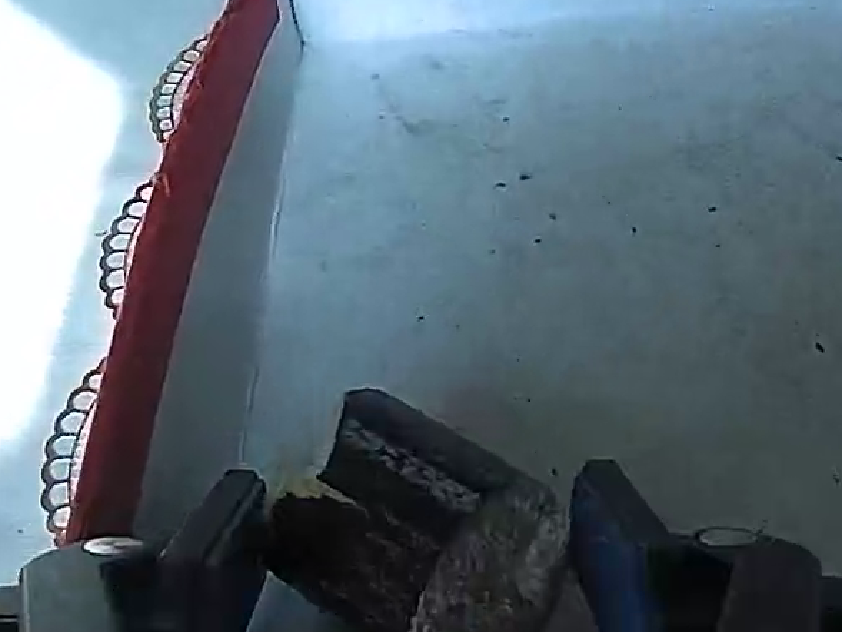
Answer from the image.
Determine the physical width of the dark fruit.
Approximately 3.7 cm
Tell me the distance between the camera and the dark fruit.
Approximately 13.0 cm
